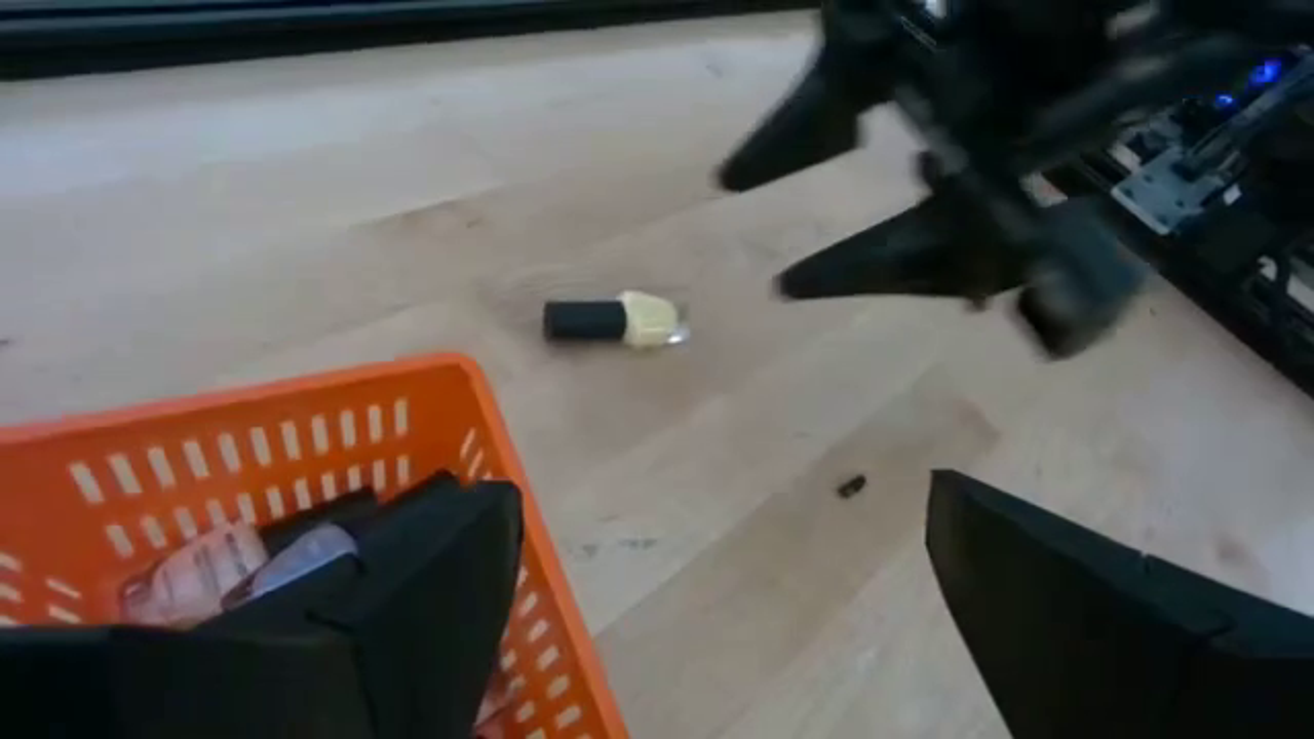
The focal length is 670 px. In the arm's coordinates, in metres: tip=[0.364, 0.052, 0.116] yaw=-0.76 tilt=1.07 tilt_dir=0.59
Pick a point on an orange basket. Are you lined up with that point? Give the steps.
Orange basket: pixel (126, 479)
Going straight down, the gripper lands at: (545, 676)
Gap right in the picture ≈ -0.114 m
Gap up in the picture ≈ 0.024 m
Picture right, in the arm's axes = (cos(yaw), sin(yaw)) = (cos(-0.76), sin(-0.76)) = (0.725, -0.689)
Picture up, in the arm's axes = (-sin(yaw), cos(yaw)) = (0.689, 0.725)
Move = gap right × picture right + gap up × picture up = -0.114 × (0.725, -0.689) + 0.024 × (0.689, 0.725) = (-0.066, 0.096) m
New position = tip + move = (0.364, 0.052) + (-0.066, 0.096) = (0.298, 0.148) m
Distance to move = √((-0.066)² + 0.096²) = 0.116 m
Lined up (within 0.02 m)? 0.116 ≥ 0.02, so no
